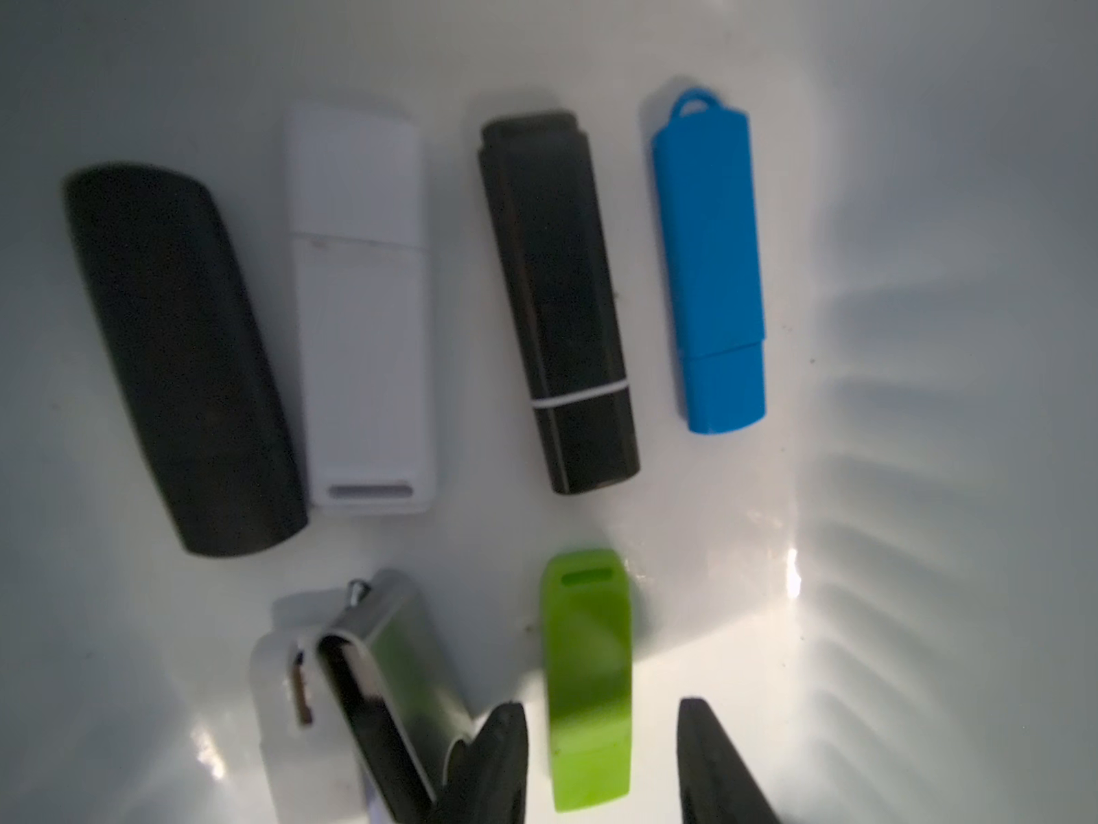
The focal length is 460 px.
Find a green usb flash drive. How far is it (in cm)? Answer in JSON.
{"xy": [587, 643], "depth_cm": 9.5}
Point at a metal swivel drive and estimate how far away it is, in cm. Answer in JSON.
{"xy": [381, 678], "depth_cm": 8.0}
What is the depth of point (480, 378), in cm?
8.4
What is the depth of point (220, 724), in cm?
8.8
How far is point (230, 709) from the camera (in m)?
0.09
